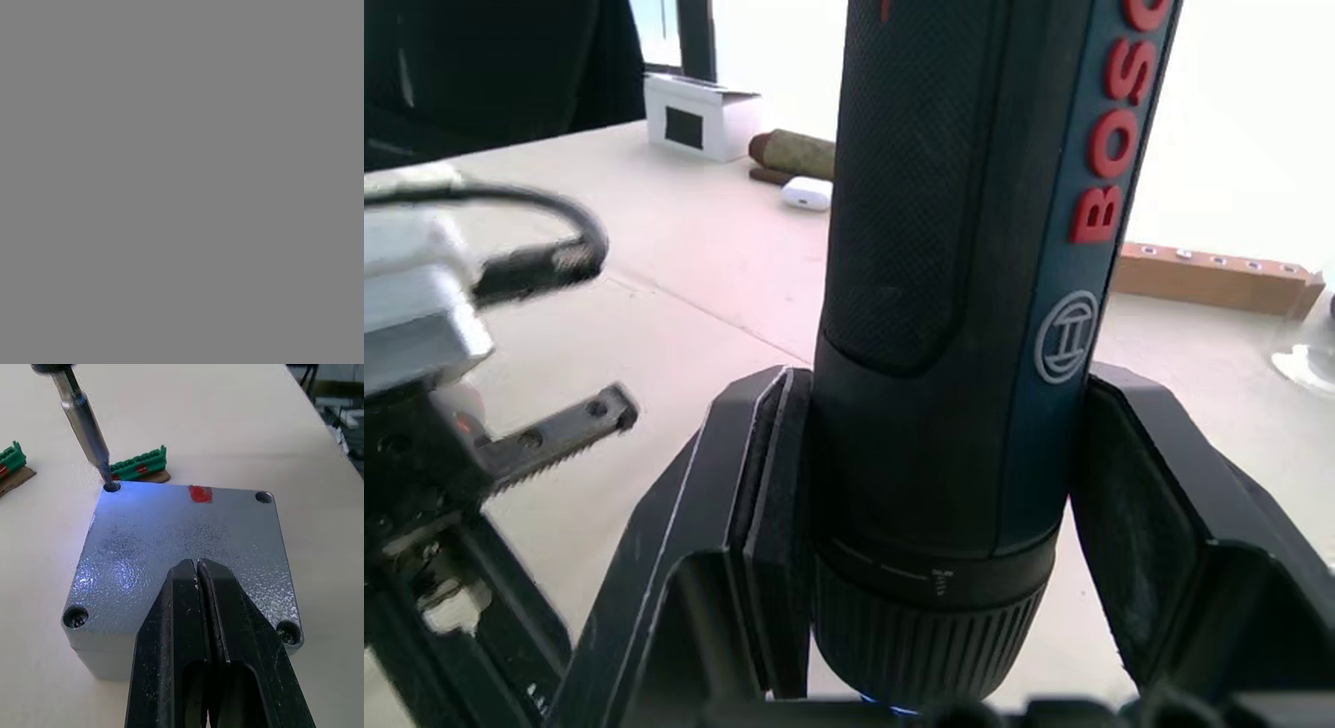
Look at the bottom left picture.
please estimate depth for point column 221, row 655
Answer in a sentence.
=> In this image, the depth of point column 221, row 655 is roughly 2.4 in.
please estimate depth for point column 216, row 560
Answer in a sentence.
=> In this image, the depth of point column 216, row 560 is roughly 4.2 in.
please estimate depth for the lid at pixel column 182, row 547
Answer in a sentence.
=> In this image, the depth of the lid at pixel column 182, row 547 is roughly 4.4 in.
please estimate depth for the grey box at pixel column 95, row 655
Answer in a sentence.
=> In this image, the depth of the grey box at pixel column 95, row 655 is roughly 4.1 in.
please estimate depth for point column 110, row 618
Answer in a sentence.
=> In this image, the depth of point column 110, row 618 is roughly 3.6 in.
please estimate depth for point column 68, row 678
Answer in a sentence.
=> In this image, the depth of point column 68, row 678 is roughly 4.8 in.
